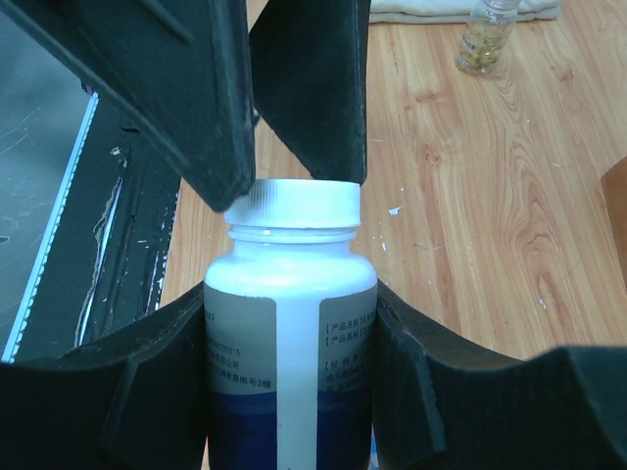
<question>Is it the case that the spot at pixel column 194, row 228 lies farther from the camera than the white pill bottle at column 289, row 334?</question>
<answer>Yes.</answer>
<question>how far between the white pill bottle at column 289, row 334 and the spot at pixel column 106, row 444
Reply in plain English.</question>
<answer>The spot at pixel column 106, row 444 lies at a distance from the white pill bottle at column 289, row 334 of about 4.1 cm.</answer>
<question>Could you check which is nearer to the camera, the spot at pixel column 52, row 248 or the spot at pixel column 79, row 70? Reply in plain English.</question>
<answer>From the camera's viewpoint, the closer of the spot at pixel column 52, row 248 and the spot at pixel column 79, row 70 is the spot at pixel column 79, row 70.</answer>
